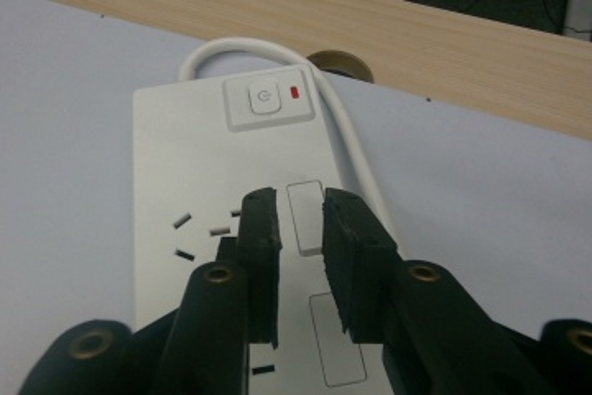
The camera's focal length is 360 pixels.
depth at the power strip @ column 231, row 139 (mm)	154
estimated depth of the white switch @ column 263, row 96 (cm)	16
